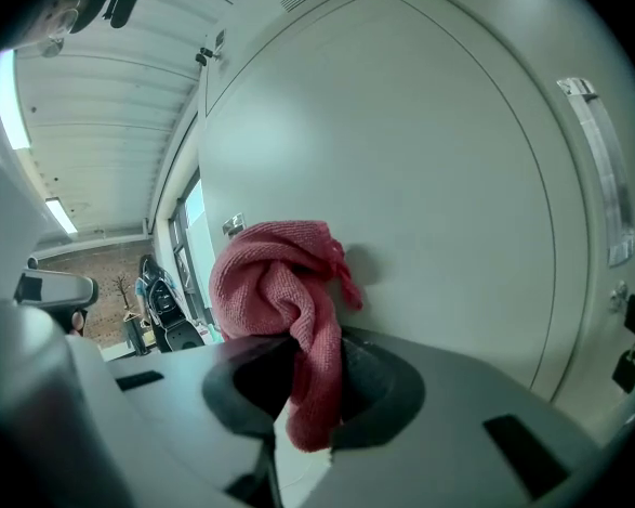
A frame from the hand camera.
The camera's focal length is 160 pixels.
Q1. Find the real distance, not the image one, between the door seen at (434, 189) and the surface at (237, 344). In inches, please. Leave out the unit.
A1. 4.8

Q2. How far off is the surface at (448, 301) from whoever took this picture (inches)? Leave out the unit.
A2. 2.7

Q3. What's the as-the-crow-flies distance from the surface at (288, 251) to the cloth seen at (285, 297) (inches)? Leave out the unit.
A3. 0.9

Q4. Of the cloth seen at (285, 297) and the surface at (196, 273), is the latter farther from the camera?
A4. yes

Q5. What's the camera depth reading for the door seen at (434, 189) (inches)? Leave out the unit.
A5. 2.5

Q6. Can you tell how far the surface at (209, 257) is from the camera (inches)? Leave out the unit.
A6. 72.5

